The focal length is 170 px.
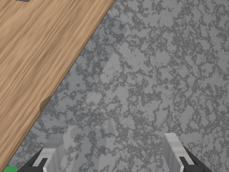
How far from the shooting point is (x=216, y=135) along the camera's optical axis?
1.24 metres

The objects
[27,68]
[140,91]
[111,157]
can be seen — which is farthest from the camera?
[140,91]

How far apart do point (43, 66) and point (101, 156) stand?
93.7 cm

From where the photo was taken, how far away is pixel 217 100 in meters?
1.26

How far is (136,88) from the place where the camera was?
3.454ft

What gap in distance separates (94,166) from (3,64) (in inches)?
37.68

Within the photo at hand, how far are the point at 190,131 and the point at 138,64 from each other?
59.8 cm

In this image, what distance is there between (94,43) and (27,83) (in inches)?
35.17

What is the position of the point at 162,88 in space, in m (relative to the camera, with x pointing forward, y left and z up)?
(1.114, -0.322, -0.013)

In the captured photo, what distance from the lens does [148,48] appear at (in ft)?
3.58

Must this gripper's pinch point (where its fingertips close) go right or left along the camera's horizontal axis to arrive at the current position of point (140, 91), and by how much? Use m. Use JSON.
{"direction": "right", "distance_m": 0.167}

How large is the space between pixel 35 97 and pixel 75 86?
82.6 cm

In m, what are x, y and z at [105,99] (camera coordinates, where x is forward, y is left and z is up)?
(0.987, 0.052, -0.078)

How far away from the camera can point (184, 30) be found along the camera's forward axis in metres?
1.19

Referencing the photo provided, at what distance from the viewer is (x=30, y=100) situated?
0.12 m

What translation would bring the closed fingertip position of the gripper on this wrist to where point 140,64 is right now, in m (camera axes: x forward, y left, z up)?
(0.949, -0.166, 0.181)

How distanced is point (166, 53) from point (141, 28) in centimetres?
23.9

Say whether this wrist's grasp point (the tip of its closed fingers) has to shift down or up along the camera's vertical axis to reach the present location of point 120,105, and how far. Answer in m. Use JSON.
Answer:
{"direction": "down", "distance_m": 0.080}

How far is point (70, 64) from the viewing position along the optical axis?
135mm

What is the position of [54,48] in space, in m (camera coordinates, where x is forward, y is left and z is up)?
(0.131, 0.047, 0.029)

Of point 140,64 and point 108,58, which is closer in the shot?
point 108,58

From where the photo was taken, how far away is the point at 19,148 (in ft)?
2.74

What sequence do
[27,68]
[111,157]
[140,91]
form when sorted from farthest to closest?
[140,91], [111,157], [27,68]

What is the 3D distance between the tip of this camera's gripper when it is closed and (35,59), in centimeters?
8.6

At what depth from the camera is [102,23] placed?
3.283 ft

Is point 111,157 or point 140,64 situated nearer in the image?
point 111,157
